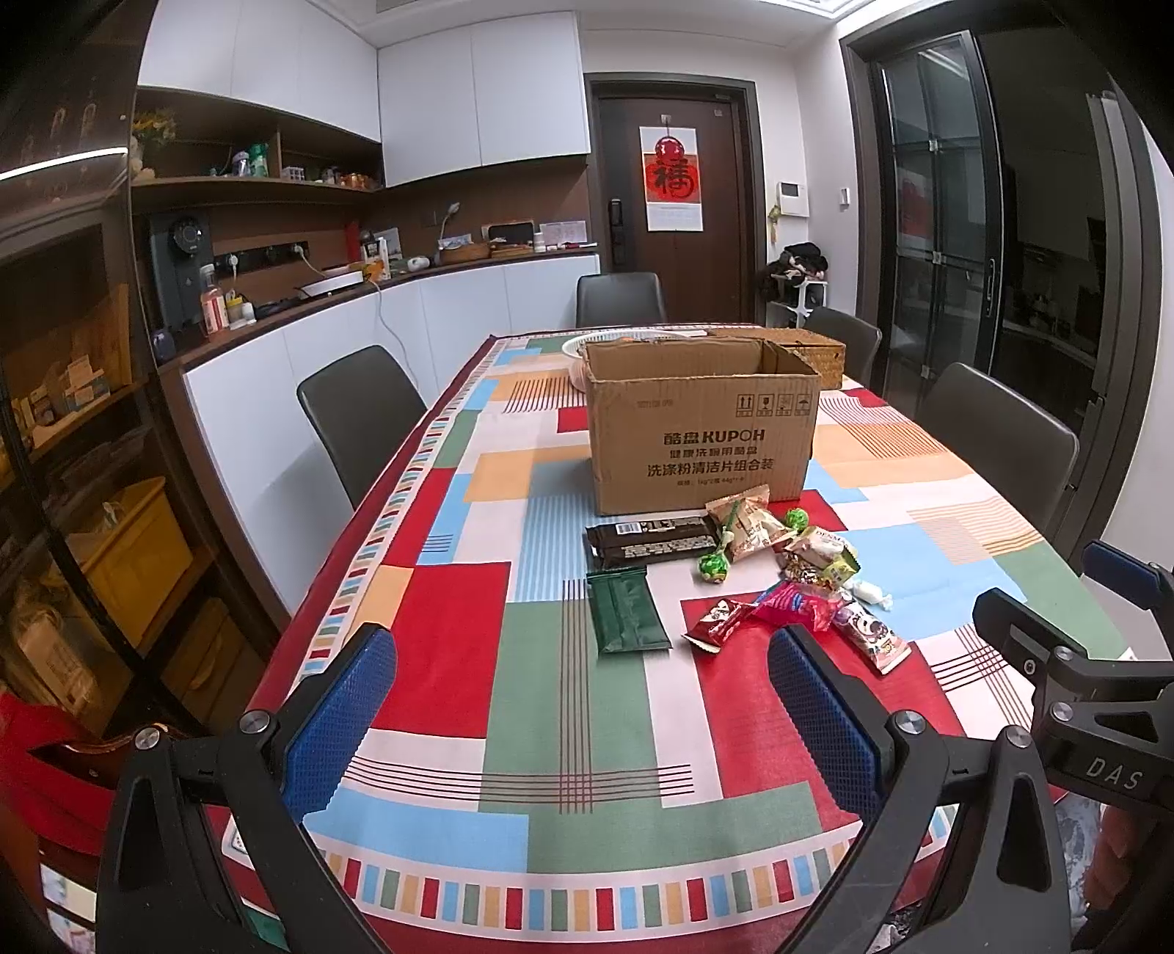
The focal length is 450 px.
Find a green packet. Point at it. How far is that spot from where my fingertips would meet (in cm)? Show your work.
Where the fingertips would meet: at (580, 616), depth ~ 13.1 cm
Green packet: at (625, 617), depth ~ 33.5 cm
Ahead = object depth - fingertip depth = 33.5 - 13.1 = 20.4 cm
Right of the fingertips ~ 3.4 cm
Down from the fingertips ~ 5.5 cm
Distance = sqrt(ahead**2 + right**2 + down**2) = sqrt(20.4**2 + 3.4**2 + 5.5**2) = 21.4 cm
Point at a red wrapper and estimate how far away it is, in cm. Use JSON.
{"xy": [715, 627], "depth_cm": 30.7}
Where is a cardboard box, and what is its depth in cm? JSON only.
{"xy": [695, 422], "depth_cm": 40.4}
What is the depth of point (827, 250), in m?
1.880
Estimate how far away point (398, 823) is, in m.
0.206
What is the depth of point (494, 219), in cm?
200.8
